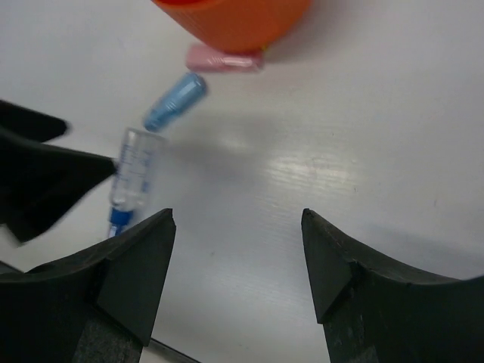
Depth to the pink highlighter, please. A rough figure will do. Tell me briefly.
Answer: It's about 30 centimetres away.
How far is the blue cap seen at 189,90 from my fingertips? A rough figure will do. Tell me briefly.
Answer: Something like 20 centimetres.
Is the pink highlighter located on the left relative to the gripper in this image?
Answer: Yes.
